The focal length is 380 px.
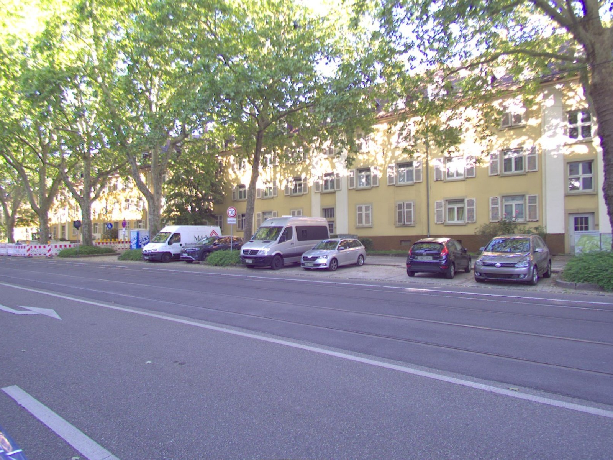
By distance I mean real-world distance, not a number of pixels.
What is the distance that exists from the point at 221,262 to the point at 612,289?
16.1 meters

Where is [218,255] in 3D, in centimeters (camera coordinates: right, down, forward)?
(-488, 138, 2106)

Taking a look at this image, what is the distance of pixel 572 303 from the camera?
8.30 m

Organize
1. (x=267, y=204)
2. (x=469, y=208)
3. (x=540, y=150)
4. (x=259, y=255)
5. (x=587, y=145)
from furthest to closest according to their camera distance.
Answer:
(x=267, y=204) > (x=469, y=208) > (x=540, y=150) > (x=587, y=145) > (x=259, y=255)

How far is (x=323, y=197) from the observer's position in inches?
1284

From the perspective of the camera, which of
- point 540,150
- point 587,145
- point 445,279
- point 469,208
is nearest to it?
point 445,279

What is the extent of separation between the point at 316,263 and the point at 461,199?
14.0 metres

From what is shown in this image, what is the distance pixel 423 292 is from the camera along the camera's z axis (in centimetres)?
1003

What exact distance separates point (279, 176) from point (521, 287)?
26.1 meters

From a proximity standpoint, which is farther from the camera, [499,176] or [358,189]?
[358,189]

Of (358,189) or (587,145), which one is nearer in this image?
(587,145)

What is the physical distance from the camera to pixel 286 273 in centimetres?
1725

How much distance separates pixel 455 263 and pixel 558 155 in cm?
1342

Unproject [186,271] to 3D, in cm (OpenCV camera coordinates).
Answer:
(-558, 189, 1744)

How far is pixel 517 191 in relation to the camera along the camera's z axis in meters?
24.4

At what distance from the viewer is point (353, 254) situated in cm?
1891

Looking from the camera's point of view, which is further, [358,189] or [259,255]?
[358,189]

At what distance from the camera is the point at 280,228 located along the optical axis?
748 inches

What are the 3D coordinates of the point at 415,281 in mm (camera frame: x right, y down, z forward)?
(3887, 1792, 13906)

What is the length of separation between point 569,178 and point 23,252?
43245mm

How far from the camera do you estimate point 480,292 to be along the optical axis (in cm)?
1020

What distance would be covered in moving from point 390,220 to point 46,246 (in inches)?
1307

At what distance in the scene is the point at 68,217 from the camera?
201 feet
